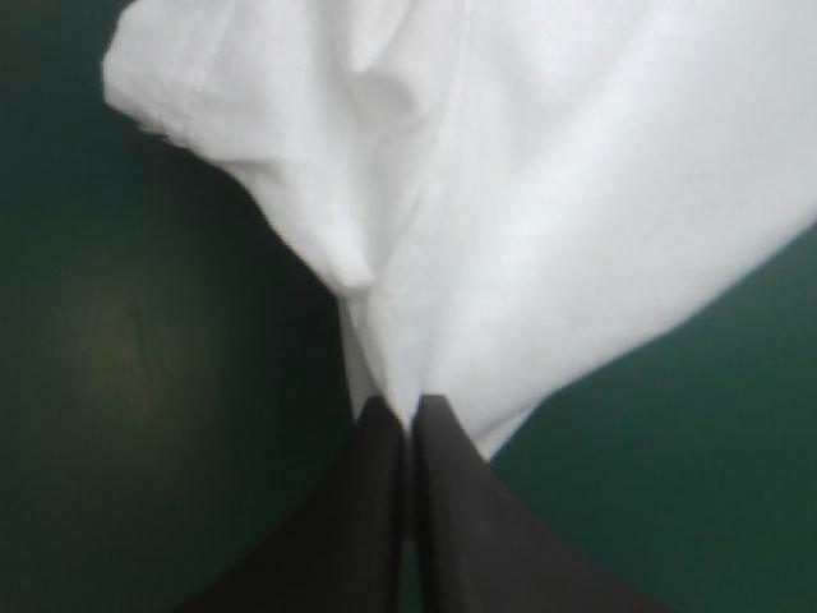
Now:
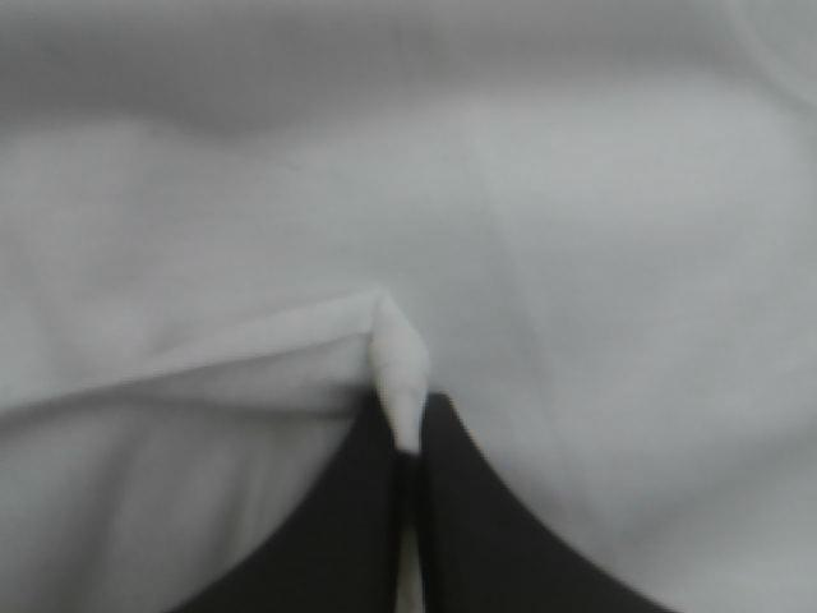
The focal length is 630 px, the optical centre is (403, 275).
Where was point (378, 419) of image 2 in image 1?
on the gripper
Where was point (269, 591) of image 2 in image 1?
on the gripper
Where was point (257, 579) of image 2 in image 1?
on the gripper
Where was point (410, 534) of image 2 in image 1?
on the gripper
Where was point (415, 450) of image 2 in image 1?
on the gripper
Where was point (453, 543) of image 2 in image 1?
on the gripper
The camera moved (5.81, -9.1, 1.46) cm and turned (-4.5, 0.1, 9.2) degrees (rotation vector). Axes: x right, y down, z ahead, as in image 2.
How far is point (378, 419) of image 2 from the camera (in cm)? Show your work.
Same point in image 1: it moves with the camera, so can't triangulate
Depth by eye ~ 10.4 cm
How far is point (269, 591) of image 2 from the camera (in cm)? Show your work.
Same point in image 1: it moves with the camera, so can't triangulate
Depth by eye ~ 6.2 cm
